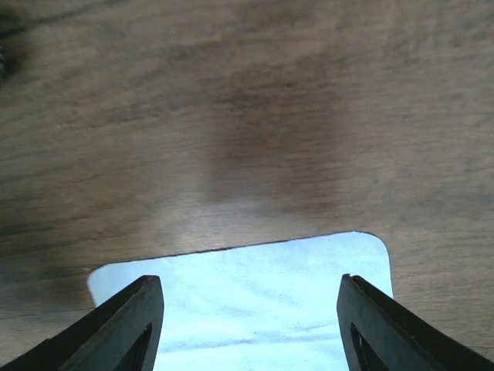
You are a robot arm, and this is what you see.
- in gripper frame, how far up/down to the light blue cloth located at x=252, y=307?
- 37 millimetres down
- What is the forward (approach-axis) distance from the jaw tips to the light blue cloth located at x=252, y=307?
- 29 millimetres
